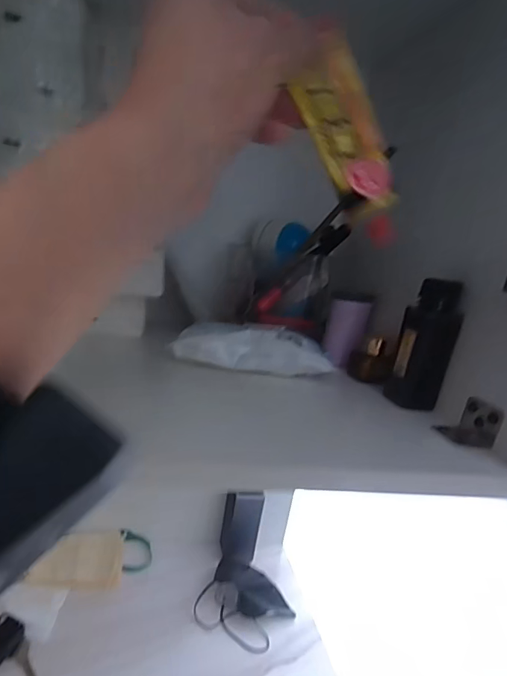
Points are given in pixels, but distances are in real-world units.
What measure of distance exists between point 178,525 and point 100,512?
5.00 inches

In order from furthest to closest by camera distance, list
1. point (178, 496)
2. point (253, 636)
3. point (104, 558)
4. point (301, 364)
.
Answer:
1. point (178, 496)
2. point (104, 558)
3. point (253, 636)
4. point (301, 364)

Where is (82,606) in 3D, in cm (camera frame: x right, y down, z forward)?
(-22.8, 35.9, 51.2)

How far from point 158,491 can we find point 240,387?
21.6 centimetres

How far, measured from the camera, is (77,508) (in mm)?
119

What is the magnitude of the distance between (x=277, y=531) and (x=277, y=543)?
0.02 metres

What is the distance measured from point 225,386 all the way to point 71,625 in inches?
15.08

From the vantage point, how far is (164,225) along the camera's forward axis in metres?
0.17

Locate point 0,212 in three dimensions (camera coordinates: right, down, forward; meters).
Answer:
(-0.072, -0.035, 0.124)

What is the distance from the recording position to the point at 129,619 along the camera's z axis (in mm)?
513

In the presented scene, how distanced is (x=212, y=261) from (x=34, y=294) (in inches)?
18.82

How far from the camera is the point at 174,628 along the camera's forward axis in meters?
0.51

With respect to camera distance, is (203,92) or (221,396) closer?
(203,92)

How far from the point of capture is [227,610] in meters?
0.54

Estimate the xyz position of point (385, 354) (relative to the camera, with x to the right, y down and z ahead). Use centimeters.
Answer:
(12.4, 2.1, 43.9)

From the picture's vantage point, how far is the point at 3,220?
4.91 inches

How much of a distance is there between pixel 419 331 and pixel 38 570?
0.55 m

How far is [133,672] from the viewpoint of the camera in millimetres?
445

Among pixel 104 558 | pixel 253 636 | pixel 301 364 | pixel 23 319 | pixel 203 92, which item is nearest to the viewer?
pixel 23 319

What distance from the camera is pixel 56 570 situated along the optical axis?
1.768ft

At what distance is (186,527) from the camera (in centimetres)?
66.1

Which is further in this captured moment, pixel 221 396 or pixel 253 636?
pixel 221 396
